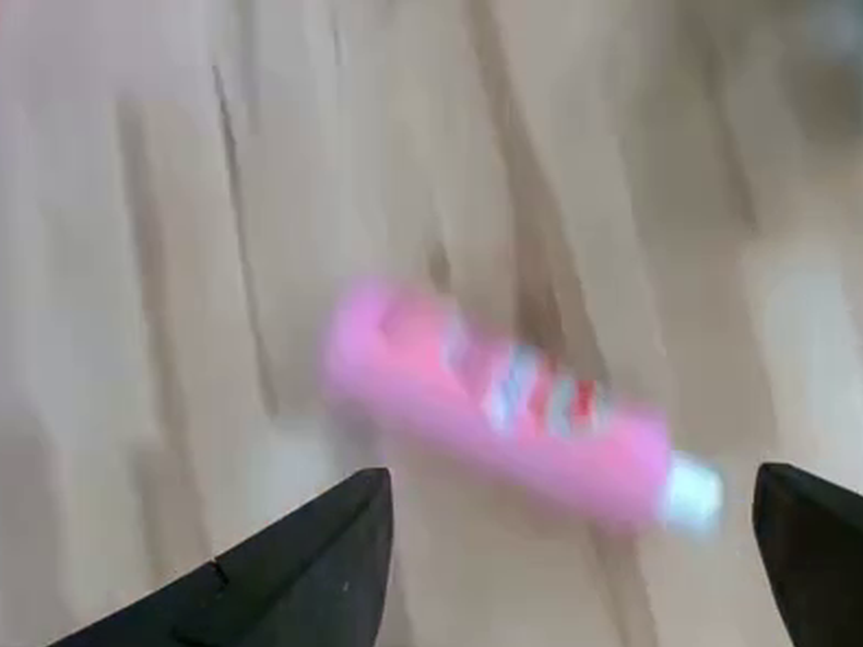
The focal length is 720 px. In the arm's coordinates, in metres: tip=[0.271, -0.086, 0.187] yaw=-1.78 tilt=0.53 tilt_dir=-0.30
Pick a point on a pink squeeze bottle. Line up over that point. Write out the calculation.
Pink squeeze bottle: at (492, 422)
Where the gripper would land: (521, 506)
Gap right in the image ≈ -0.013 m
Gap up in the image ≈ 0.030 m
Image right, in the arm's axes = (cos(yaw), sin(yaw)) = (cos(-1.78), sin(-1.78)) = (-0.208, -0.978)
Image up, in the arm's axes = (-sin(yaw), cos(yaw)) = (0.978, -0.208)
Move = gap right * image right + gap up * image up = -0.013 * (-0.208, -0.978) + 0.030 * (0.978, -0.208) = (0.032, 0.006) m
Goal = tip + move = (0.271, -0.086) + (0.032, 0.006) = (0.303, -0.080) m
Distance to move = sqrt(0.032^2 + 0.006^2) = 0.033 m
Lined up already (within 0.02 m)? 0.033 >= 0.02, so no
